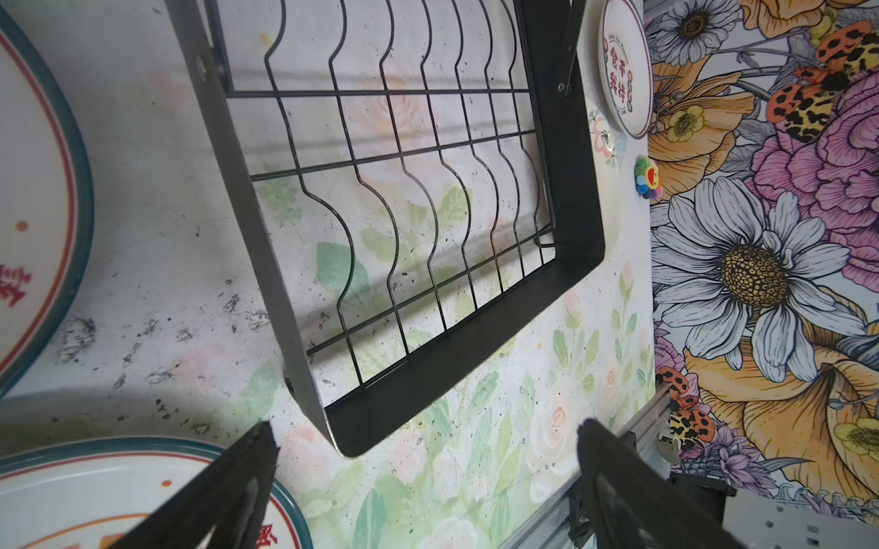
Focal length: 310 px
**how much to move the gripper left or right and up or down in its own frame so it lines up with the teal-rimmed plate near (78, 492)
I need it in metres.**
Left 0.149 m, then down 0.054 m.

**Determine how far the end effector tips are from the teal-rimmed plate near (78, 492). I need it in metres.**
0.159 m.

